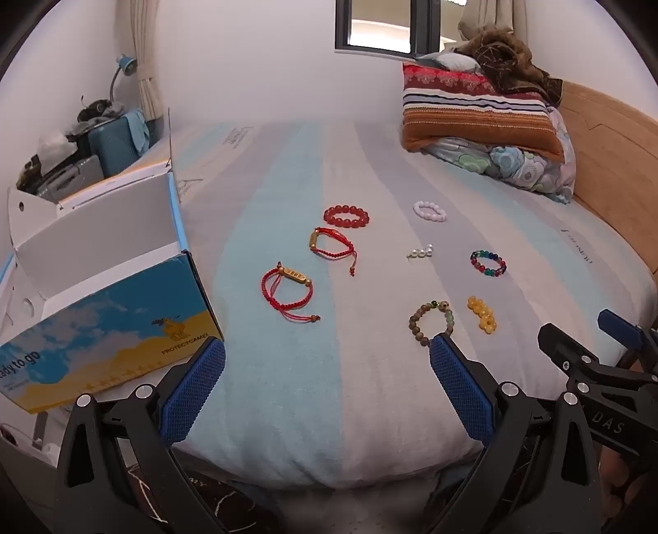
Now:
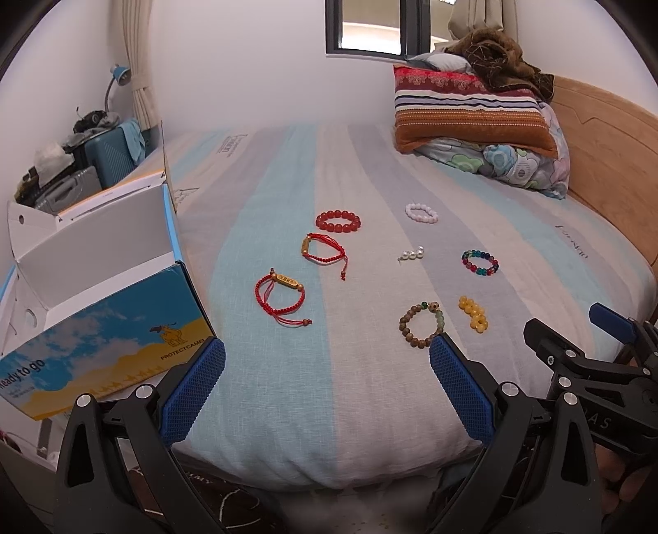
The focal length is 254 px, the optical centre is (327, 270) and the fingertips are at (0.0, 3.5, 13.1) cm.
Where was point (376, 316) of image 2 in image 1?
[385, 314]
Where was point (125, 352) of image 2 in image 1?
[125, 346]
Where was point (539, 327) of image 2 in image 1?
[555, 333]
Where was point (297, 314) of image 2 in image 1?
[305, 310]
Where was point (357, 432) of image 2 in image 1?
[365, 433]
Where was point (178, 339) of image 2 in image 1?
[181, 333]
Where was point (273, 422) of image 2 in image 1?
[279, 421]
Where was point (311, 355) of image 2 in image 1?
[319, 353]
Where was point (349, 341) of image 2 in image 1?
[358, 340]
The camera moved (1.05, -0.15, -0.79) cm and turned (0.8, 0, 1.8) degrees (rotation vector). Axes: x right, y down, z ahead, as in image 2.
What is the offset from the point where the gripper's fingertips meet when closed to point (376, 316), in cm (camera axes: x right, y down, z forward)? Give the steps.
Same point in image 1: (385, 314)
Lens distortion: small
Corrected for the turn = (385, 314) rotated by (-0.8, 0, -1.8) degrees = (387, 316)
Shift in x = 387 − 376 = 11 px
Pixels from centre = 387 − 327 = 60 px
Depth = (focal length × move right − pixels from centre × move ahead) / shift = (254 × 1.05 − 60 × (-0.79)) / 11 = (266.7 − (-47.4)) / 11 = 314.1 / 11 = 28.6 cm
Right of the camera ≈ 5.6 cm
Down from the camera ≈ 5.3 cm
From the fingertips = (right, down, depth) − fingertips = (5.6, 5.3, 28.6) − (0.0, 3.5, 13.1) = (5.6, 1.8, 15.5) cm
Is that point where the fingertips would close? no
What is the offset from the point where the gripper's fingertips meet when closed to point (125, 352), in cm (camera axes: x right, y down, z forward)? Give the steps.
Same point in image 1: (125, 346)
Lens distortion: too large to triangulate
Depth by eye ≈ 17.1 cm
Right of the camera ≈ -18.8 cm
Down from the camera ≈ 7.7 cm
From the fingertips = (right, down, depth) − fingertips = (-18.8, 7.7, 17.1) − (0.0, 3.5, 13.1) = (-18.8, 4.2, 4.0) cm
Is that point where the fingertips would close? no
